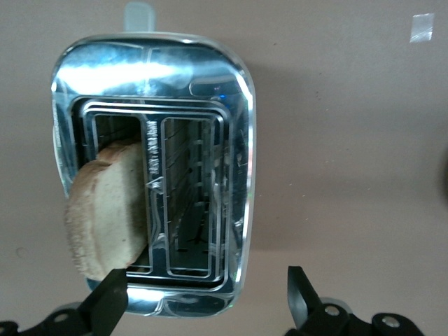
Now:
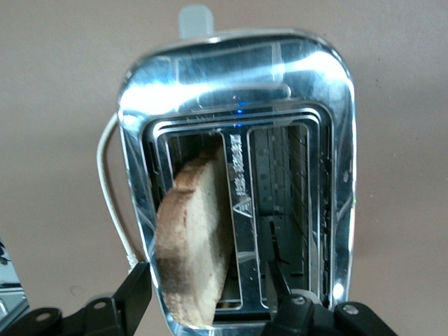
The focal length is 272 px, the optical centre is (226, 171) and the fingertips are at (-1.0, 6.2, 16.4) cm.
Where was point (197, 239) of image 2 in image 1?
[108, 206]
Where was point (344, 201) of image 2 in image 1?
[239, 190]
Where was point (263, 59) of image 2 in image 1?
[176, 60]
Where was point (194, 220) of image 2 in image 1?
[106, 189]
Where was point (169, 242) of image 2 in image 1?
[77, 203]
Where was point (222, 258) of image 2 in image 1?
[144, 230]
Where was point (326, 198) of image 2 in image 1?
[225, 185]
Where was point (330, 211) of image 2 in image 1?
[227, 197]
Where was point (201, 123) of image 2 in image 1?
[123, 107]
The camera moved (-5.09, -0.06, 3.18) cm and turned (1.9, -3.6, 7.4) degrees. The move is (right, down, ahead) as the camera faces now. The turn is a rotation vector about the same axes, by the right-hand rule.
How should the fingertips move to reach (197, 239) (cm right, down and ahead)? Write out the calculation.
Match in image 1: (108, 206)
Lens distortion: small
Corrected for the turn = (108, 206) rotated by (-1.9, 3.6, -7.4) degrees = (133, 228)
Parallax in x = 133 - 197 = -64 px
Pixels from centre = 133 - 226 = -93 px
Depth = (focal length × move right - pixels from centre × move ahead) / parallax = (272 × (-5.09) - (-93) × 3.18) / (-64) = (-1384.48 - (-295.74)) / (-64) = -1088.74 / (-64) = 17.0 cm
Right of the camera = (x - centre x) × depth / focal length = (197 - 226) × 17.0 / 272 = -1.8 cm
Down from the camera = (y - centre y) × depth / focal length = (239 - 171) × 17.0 / 272 = 4.2 cm
Offset = (right, down, depth) - fingertips = (-1.8, 4.2, 17.0) - (-1.0, 6.2, 16.4) = (-0.8, -2.0, 0.6) cm
If I closed now, would that point be between the fingertips? no
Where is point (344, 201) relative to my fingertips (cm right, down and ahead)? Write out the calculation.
Match in image 1: (239, 190)
Lens distortion: small
Corrected for the turn = (239, 190) rotated by (-1.9, 3.6, -7.4) degrees = (259, 196)
Parallax in x = 259 - 344 = -85 px
Pixels from centre = 259 - 226 = 33 px
Depth = (focal length × move right - pixels from centre × move ahead) / parallax = (272 × (-5.09) - 33 × 3.18) / (-85) = (-1384.48 - 104.94) / (-85) = -1489.42 / (-85) = 17.5 cm
Right of the camera = (x - centre x) × depth / focal length = (344 - 226) × 17.5 / 272 = 7.6 cm
Down from the camera = (y - centre y) × depth / focal length = (201 - 171) × 17.5 / 272 = 1.9 cm
Offset = (right, down, depth) - fingertips = (7.6, 1.9, 17.5) - (-1.0, 6.2, 16.4) = (8.6, -4.3, 1.1) cm
If I closed now, would that point be between the fingertips? no
